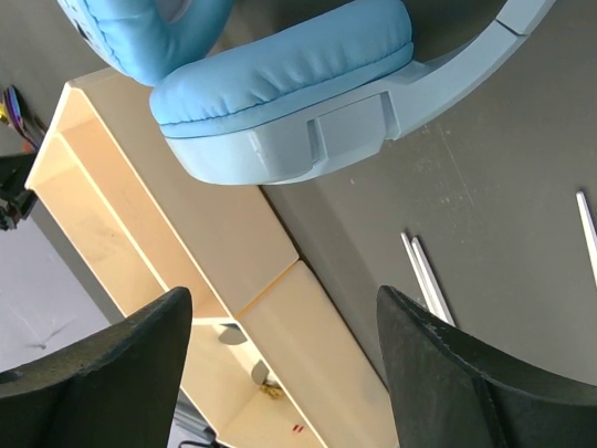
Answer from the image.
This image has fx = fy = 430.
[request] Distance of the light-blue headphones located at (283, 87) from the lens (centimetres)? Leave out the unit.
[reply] 13.0
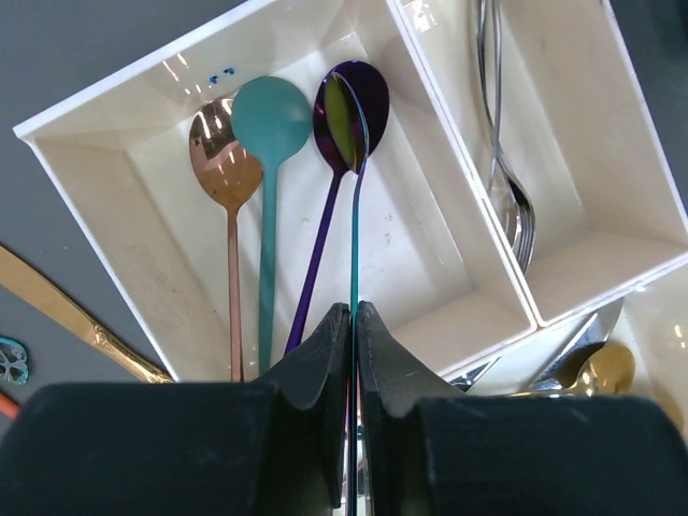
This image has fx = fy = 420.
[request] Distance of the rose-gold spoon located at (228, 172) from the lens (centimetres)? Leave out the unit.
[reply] 21.8
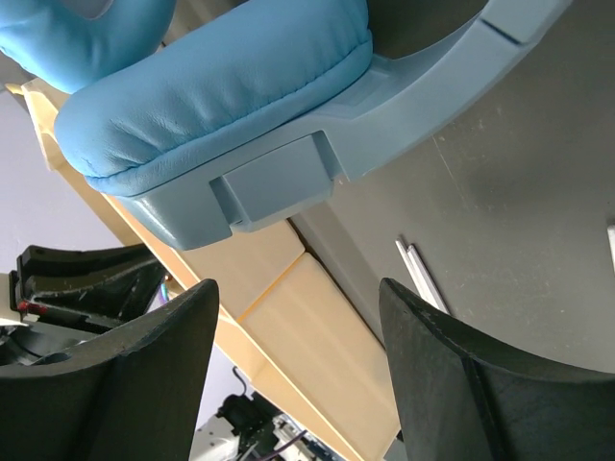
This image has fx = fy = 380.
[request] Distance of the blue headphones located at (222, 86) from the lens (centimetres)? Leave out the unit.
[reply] 7.2
